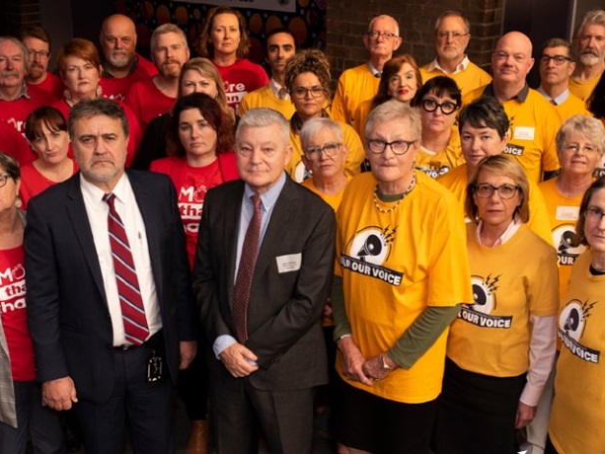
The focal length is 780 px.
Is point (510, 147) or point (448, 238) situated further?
point (510, 147)

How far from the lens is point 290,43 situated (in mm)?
5043

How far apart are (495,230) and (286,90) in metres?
1.92

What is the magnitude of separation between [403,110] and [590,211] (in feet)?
2.37

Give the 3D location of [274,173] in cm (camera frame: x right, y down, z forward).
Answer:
(-10, -19, 280)

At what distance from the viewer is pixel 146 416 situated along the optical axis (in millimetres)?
3087

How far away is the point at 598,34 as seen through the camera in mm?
4853

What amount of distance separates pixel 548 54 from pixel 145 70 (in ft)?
8.91

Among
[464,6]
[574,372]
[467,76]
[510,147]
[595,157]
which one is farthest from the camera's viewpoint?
[464,6]

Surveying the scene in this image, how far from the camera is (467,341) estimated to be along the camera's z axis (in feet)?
9.57

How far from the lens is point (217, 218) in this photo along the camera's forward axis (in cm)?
290

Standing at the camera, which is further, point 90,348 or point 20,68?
point 20,68

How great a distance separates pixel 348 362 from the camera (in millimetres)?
2976

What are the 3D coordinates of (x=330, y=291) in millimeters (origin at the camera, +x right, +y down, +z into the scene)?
(105, 247, 3000)

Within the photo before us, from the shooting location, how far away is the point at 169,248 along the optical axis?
299 centimetres

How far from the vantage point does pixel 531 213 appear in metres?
3.06

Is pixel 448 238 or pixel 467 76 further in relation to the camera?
pixel 467 76

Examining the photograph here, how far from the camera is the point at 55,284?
9.27 ft

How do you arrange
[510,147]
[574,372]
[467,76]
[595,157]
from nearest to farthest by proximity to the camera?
[574,372]
[595,157]
[510,147]
[467,76]

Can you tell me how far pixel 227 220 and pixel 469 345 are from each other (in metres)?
1.01

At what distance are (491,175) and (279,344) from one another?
0.98 meters

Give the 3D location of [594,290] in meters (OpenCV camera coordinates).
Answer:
(0.93, 0.20, 2.53)

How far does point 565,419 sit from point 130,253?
1632 millimetres
